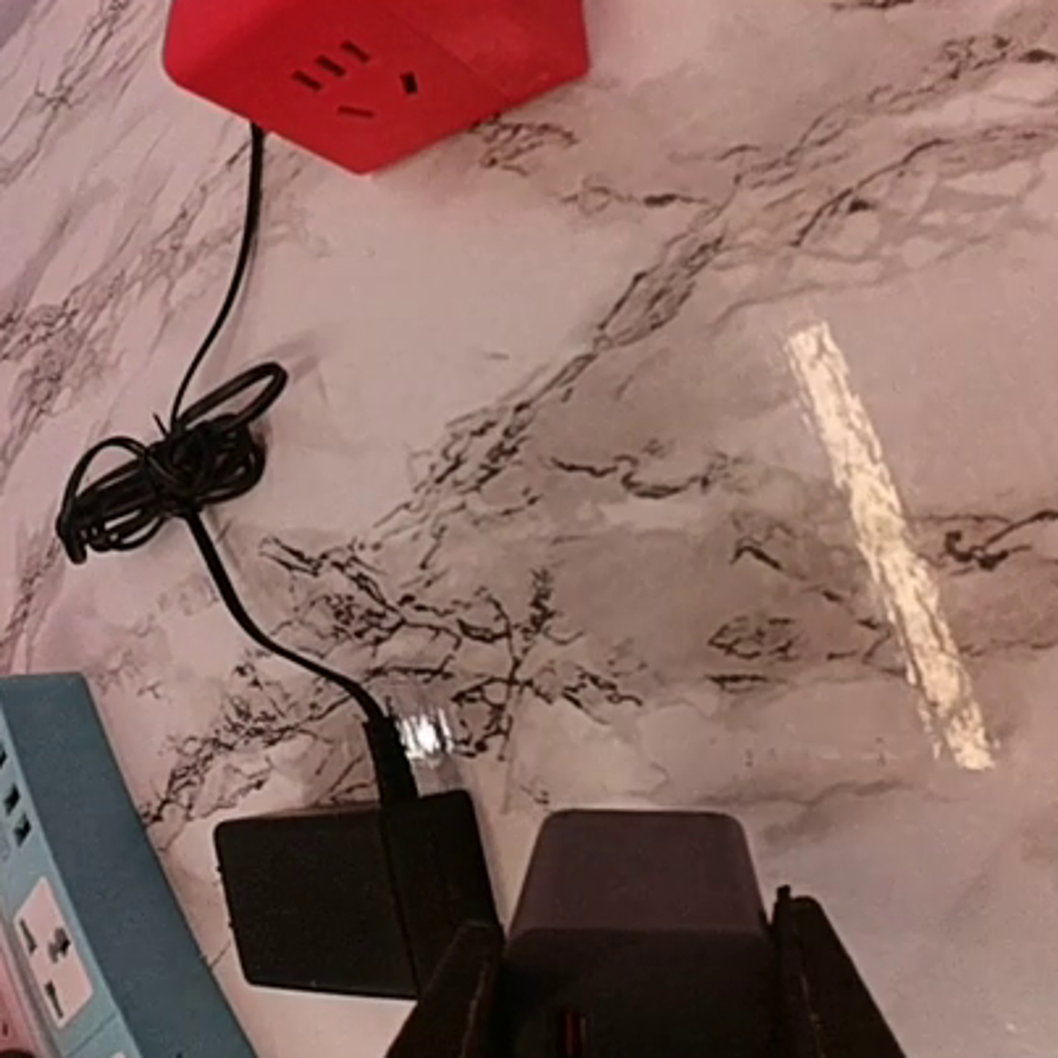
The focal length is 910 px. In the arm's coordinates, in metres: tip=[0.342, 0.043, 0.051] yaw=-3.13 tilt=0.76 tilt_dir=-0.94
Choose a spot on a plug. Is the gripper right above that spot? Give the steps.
Plug: pixel (350, 899)
Spot straight below the gripper: (616, 960)
Offset right in the picture ~ -0.064 m
Offset up in the picture ~ -0.009 m, after correcting for the viewing angle (in raw pixels, the point is above the landing spot)
Picture right, in the arm's axes = (cos(yaw), sin(yaw)) = (cos(-3.13), sin(-3.13)) = (-1.000, -0.012)
Picture up, in the arm's axes = (-sin(yaw), cos(yaw)) = (0.012, -1.000)
Move = offset right * picture right + offset up * picture up = -0.064 * (-1.000, -0.012) + (-0.009) * (0.012, -1.000) = (0.064, 0.010) m
Goal = tip + move = (0.342, 0.043) + (0.064, 0.010) = (0.406, 0.053) m
Length of the move = sqrt(0.064**2 + 0.010**2) = 0.065 m
Lined up (within 0.02 m)? 0.065 >= 0.02, so no
